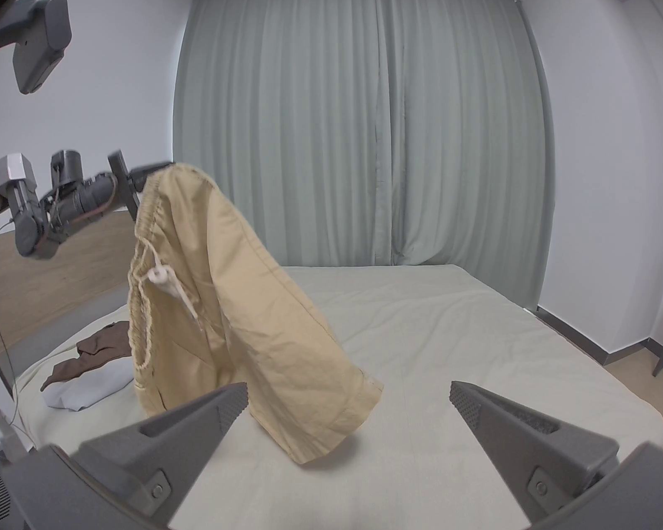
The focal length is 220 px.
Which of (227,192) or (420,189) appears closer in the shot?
(420,189)

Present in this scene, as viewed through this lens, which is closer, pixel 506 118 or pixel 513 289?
pixel 506 118

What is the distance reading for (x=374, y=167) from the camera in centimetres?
131.1

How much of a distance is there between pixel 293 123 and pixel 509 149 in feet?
4.851

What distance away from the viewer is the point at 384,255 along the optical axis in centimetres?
144.1

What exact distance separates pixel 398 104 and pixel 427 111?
0.197 metres

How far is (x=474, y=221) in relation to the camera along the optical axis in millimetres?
1273

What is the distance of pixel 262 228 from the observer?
1.495 metres

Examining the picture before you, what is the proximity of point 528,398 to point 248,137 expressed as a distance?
1858 mm

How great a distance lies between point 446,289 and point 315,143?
118.3 centimetres

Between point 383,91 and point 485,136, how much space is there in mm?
742

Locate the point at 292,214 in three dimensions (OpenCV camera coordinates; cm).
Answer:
(-26.5, -34.5, 145.5)

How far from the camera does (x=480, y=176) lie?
3.917ft

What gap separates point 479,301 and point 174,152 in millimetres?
2173

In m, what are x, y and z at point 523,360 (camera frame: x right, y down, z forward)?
(0.515, 0.254, 0.417)

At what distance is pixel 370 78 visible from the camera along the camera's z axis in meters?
1.151

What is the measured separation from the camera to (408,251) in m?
1.411

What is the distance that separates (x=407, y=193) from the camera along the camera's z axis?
1331 millimetres

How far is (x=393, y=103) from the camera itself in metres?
1.143

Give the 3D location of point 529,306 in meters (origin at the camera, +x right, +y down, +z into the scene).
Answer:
(1.629, 0.328, 1.331)

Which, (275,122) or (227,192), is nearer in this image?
(275,122)
